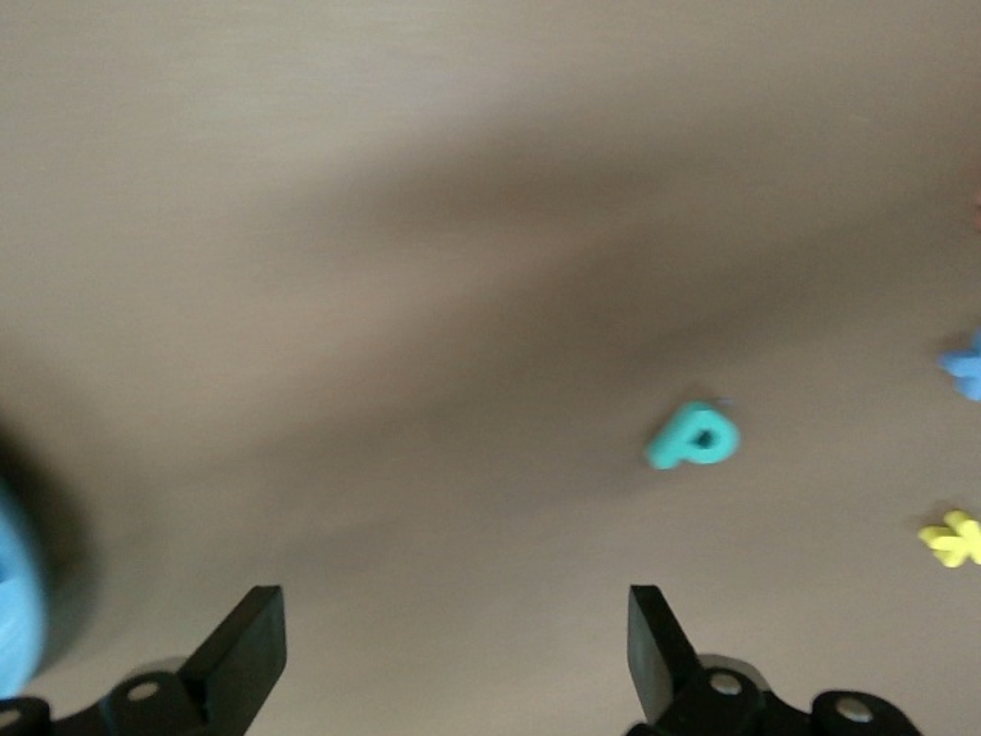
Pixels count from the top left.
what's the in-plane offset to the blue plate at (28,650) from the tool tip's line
Left by 6.7 inches, then down by 2.0 inches
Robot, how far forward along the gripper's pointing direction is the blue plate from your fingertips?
Approx. 2.4 inches
